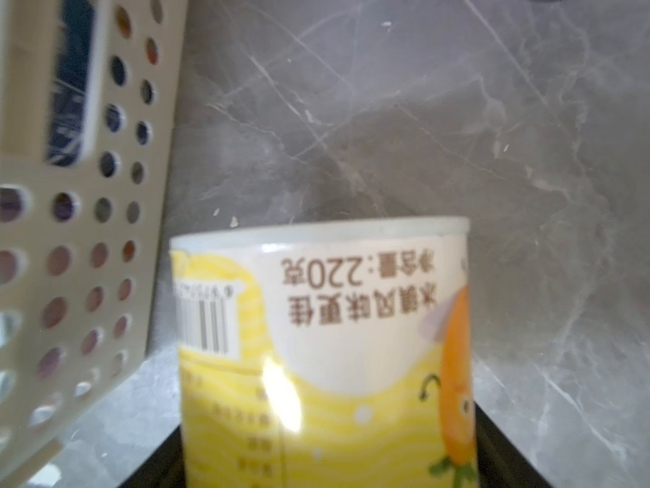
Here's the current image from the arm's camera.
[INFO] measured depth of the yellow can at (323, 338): 50 mm
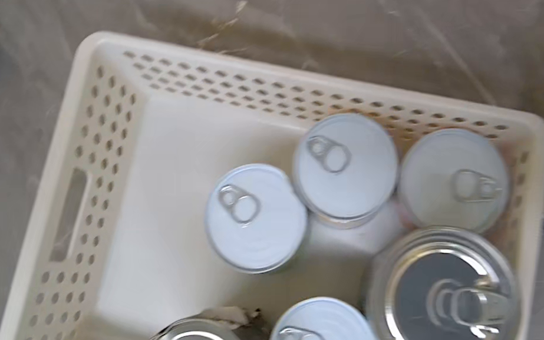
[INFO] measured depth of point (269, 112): 356 mm
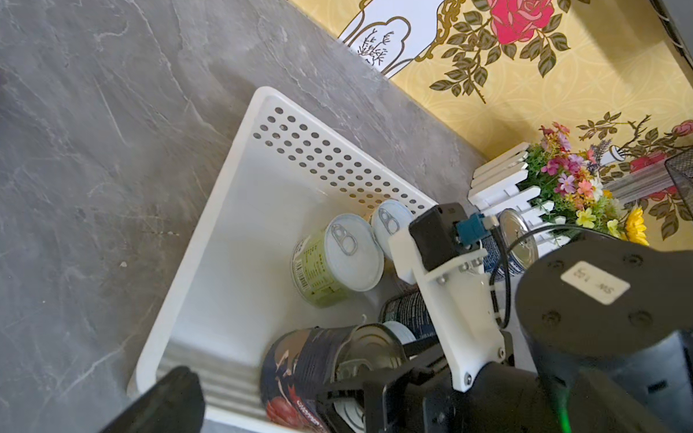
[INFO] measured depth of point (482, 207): 701 mm
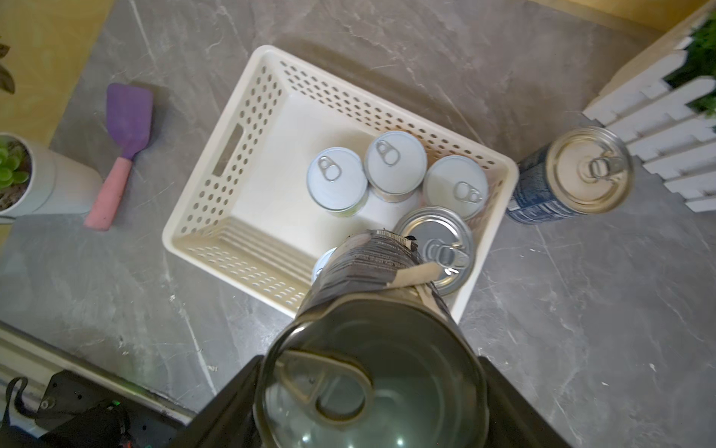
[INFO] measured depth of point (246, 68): 316 mm
